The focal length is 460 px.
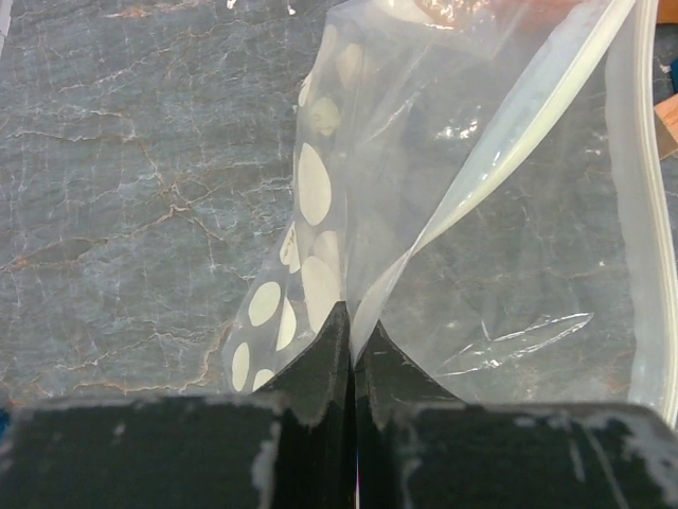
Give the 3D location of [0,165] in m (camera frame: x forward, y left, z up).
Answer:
(0.359, 0.259, 0.068)

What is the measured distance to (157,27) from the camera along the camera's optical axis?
1.164 ft

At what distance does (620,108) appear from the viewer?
298mm

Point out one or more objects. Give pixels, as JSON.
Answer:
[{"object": "zip-top bag", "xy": [310, 191]}]

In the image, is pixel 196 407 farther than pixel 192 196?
No

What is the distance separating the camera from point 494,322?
298mm

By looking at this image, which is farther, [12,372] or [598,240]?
[12,372]

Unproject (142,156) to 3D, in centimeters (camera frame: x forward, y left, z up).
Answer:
(34.3, 14.5, 7.2)

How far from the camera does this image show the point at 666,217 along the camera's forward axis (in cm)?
28.2

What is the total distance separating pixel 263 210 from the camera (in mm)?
324

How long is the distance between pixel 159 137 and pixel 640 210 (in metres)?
0.340

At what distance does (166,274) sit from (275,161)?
0.364 ft

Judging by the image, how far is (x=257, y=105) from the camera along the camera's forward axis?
33.5cm

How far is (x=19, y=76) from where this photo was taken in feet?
1.203

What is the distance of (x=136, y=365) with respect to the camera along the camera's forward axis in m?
0.324

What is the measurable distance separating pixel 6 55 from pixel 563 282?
452 mm

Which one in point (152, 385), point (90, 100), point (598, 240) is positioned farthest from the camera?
point (90, 100)
